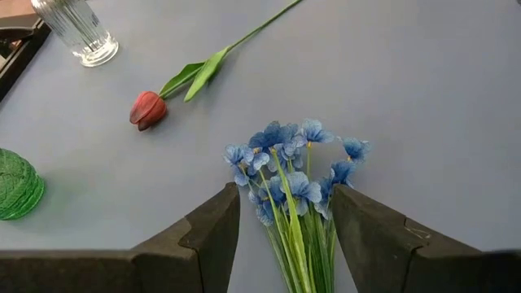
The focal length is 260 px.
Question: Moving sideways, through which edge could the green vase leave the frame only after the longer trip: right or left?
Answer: Right

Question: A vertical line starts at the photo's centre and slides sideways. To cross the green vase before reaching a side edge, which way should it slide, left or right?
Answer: Left

